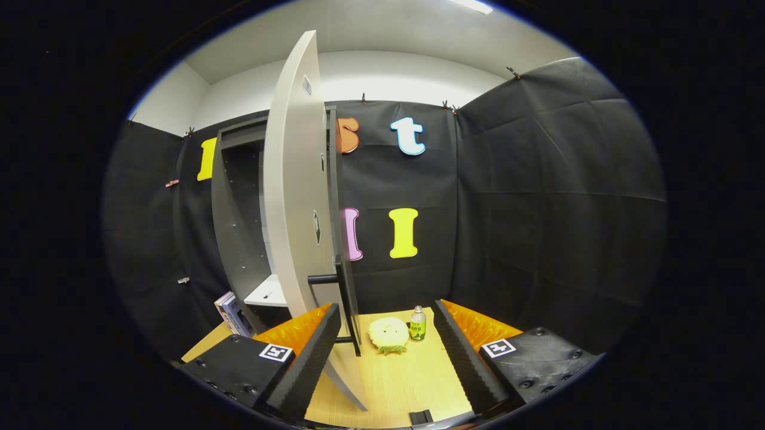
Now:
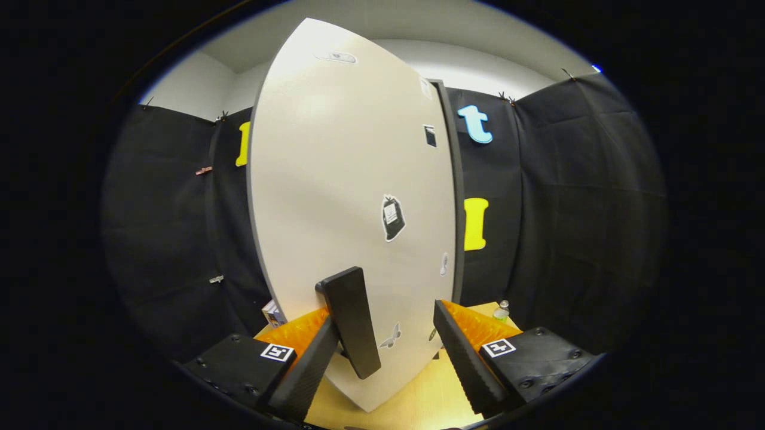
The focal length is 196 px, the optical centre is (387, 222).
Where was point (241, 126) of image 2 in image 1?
[204, 143]
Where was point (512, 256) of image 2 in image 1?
[449, 263]
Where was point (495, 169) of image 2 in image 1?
[427, 179]
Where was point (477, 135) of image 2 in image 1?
[408, 147]
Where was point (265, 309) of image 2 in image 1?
[216, 303]
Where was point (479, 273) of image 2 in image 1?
[412, 279]
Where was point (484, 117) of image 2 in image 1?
[419, 128]
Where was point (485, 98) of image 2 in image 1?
[425, 109]
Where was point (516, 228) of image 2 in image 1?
[451, 235]
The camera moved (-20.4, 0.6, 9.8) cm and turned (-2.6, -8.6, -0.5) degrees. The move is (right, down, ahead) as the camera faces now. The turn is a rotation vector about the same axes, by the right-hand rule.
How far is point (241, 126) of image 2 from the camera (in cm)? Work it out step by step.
Same point in image 1: (204, 143)
Lens distortion: too large to triangulate
Depth by eye ≈ 79.2 cm
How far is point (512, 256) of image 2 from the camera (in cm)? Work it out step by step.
Same point in image 1: (449, 263)
Lens distortion: too large to triangulate
Depth by eye ≈ 100.3 cm
